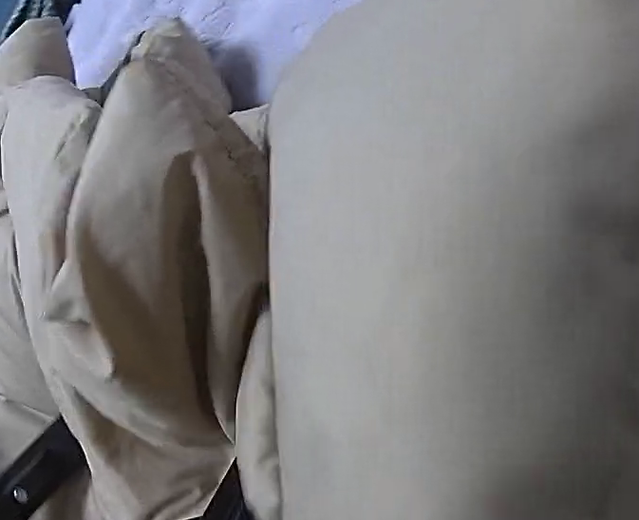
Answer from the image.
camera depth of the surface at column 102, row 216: 13.7 centimeters.
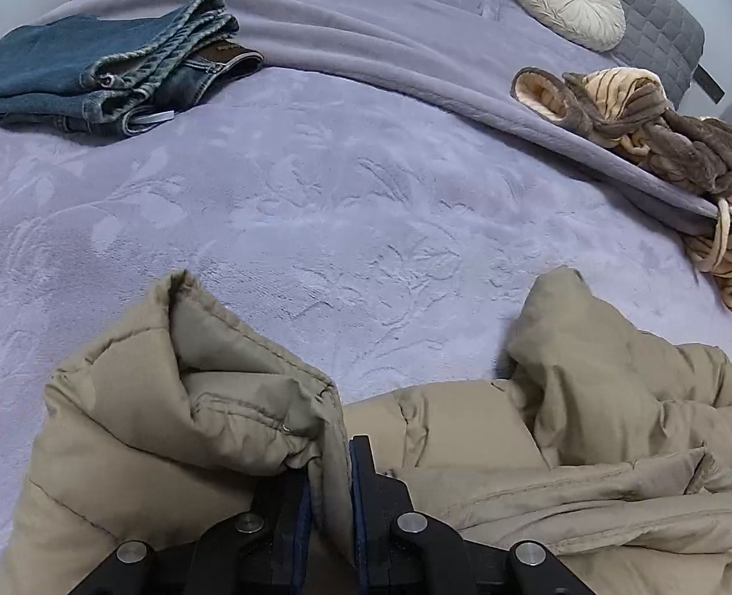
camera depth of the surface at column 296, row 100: 29.2 centimeters.
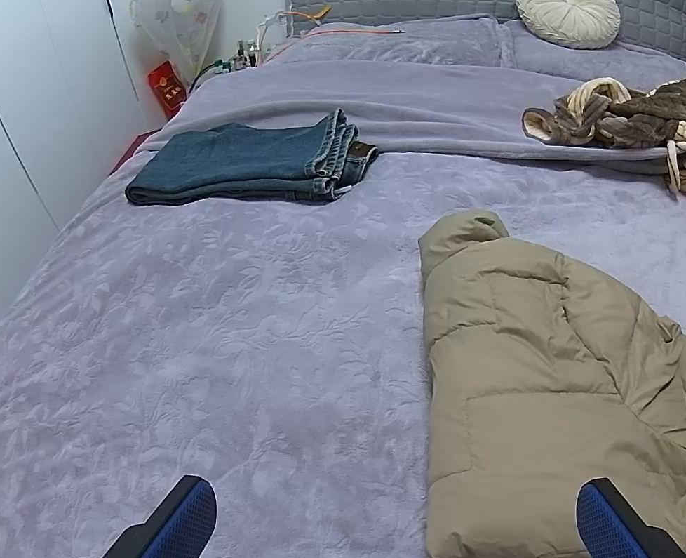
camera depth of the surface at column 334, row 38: 136.9 centimeters.
